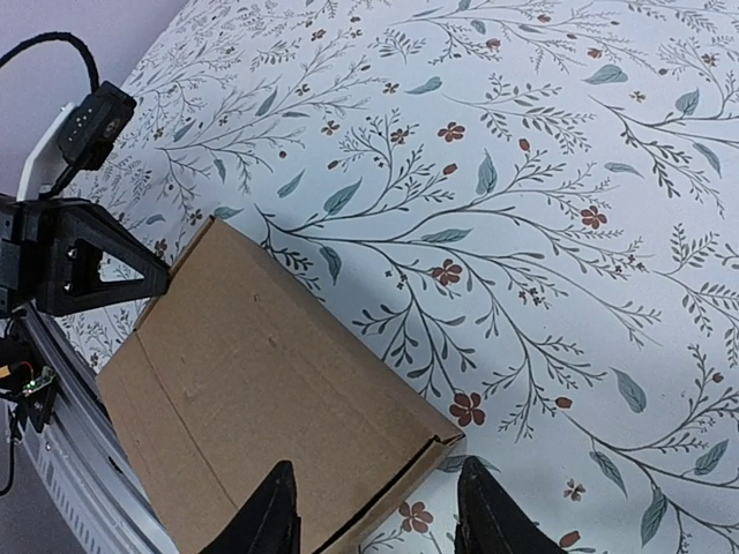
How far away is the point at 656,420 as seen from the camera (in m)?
0.148

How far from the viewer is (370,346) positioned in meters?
0.214

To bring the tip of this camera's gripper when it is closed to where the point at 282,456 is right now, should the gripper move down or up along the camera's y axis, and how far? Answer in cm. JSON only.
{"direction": "down", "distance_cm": 2.0}

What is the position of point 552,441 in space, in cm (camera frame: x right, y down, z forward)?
(8.8, 8.1, 16.5)

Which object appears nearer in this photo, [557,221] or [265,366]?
[265,366]

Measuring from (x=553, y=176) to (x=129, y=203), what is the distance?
390 millimetres

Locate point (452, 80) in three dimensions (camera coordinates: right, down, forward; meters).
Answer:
(0.058, -0.140, 0.256)

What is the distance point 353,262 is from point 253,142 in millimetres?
154

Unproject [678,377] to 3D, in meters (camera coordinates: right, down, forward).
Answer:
(0.152, 0.051, 0.149)

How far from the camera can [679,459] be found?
0.446 feet

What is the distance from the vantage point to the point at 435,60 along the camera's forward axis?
26.8cm

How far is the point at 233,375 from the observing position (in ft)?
0.556

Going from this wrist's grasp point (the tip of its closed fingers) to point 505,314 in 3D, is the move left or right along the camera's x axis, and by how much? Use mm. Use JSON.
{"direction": "right", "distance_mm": 68}

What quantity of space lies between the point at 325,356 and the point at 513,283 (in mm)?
106

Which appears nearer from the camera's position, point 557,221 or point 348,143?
point 557,221

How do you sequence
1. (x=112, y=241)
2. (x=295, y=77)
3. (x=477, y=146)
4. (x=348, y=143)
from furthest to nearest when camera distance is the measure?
(x=295, y=77) > (x=348, y=143) > (x=477, y=146) > (x=112, y=241)

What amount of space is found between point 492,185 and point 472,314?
78 mm

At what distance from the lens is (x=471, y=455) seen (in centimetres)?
17.6

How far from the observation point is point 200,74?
394 mm

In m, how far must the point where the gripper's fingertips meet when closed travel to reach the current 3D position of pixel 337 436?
0.050

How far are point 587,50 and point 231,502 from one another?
350mm

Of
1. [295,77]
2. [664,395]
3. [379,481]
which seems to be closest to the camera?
[379,481]

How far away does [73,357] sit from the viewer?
1.051 ft

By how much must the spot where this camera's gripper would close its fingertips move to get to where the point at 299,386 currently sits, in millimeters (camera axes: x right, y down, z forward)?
(-30, -8, 60)

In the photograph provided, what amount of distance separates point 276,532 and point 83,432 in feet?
1.114

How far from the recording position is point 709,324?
150 mm

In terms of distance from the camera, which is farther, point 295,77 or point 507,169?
point 295,77
